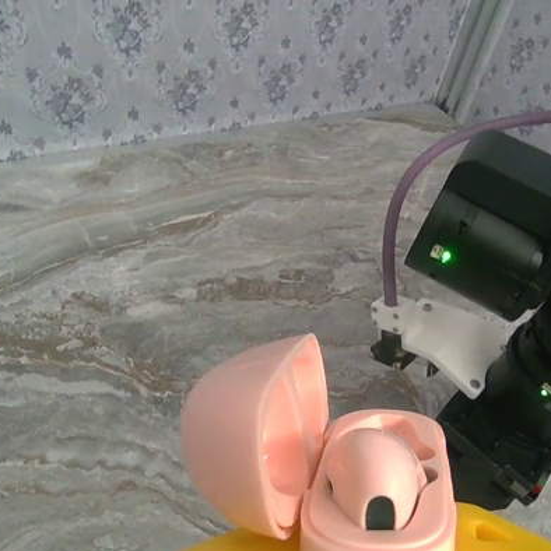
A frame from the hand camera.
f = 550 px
**Question:** Suppose a light puff of air blows the lid slightly toward the camera's right. Do the lid and the earbud at [376, 474] end up further apart or closer together?
[A] closer together
[B] further apart
**Answer:** [A] closer together

**Question:** If the wrist camera were aimed at the lid, which way should it pan to aim at the earbud at [376, 474], right or left?
[A] right
[B] left
**Answer:** [A] right

